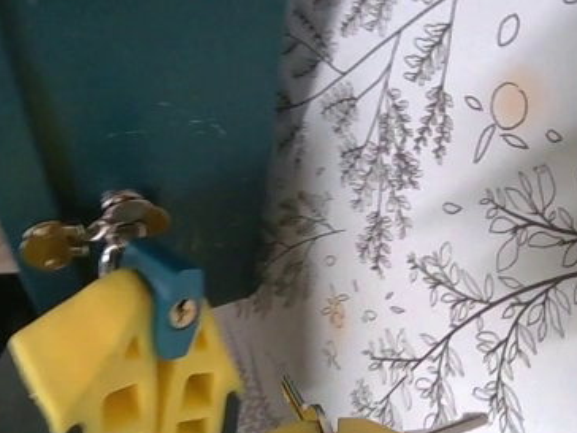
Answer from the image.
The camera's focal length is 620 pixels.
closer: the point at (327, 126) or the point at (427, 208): the point at (427, 208)
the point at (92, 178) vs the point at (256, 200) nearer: the point at (92, 178)
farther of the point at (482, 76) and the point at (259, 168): the point at (259, 168)
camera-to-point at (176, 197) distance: 177 mm
